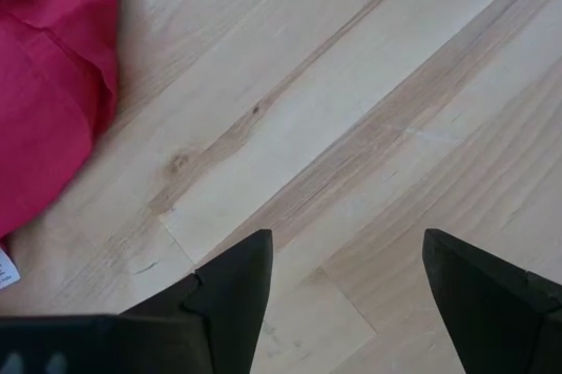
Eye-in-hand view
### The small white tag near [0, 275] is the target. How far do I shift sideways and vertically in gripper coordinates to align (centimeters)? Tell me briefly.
Move the gripper 21.3 cm left and 7.0 cm down.

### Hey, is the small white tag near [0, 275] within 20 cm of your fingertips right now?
No

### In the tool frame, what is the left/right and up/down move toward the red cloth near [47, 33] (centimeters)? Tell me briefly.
Shift 15.8 cm left and 7.2 cm up.

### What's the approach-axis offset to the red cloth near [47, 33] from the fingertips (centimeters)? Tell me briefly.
10.3 cm along the approach axis.

